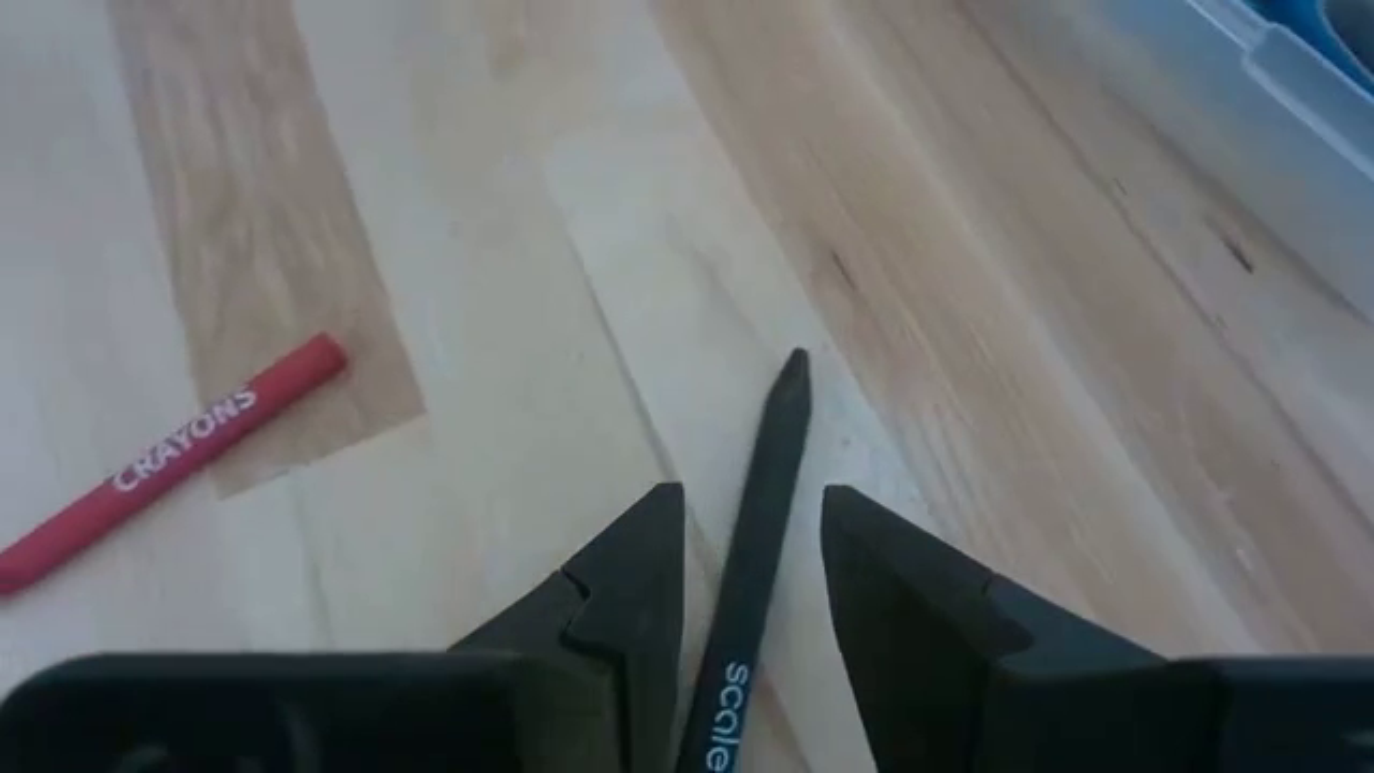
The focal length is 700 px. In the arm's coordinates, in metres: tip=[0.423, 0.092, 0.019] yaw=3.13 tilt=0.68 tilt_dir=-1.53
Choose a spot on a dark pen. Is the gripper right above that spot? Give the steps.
Dark pen: pixel (750, 563)
Going straight down, the gripper lands at: (748, 531)
Error right in the picture ~ 0.001 m
Error up in the picture ~ -0.006 m
Picture right, in the arm's axes = (cos(yaw), sin(yaw)) = (cos(3.13), sin(3.13)) = (-1.000, 0.012)
Picture up, in the arm's axes = (-sin(yaw), cos(yaw)) = (-0.012, -1.000)
Move = error right * picture right + error up * picture up = 0.001 * (-1.000, 0.012) + (-0.006) * (-0.012, -1.000) = (-0.001, 0.006) m
Goal = tip + move = (0.423, 0.092) + (-0.001, 0.006) = (0.422, 0.098) m
Distance to move = sqrt((-0.001)**2 + 0.006**2) = 0.006 m
Lined up (within 0.02 m)? 0.006 < 0.02, so yes
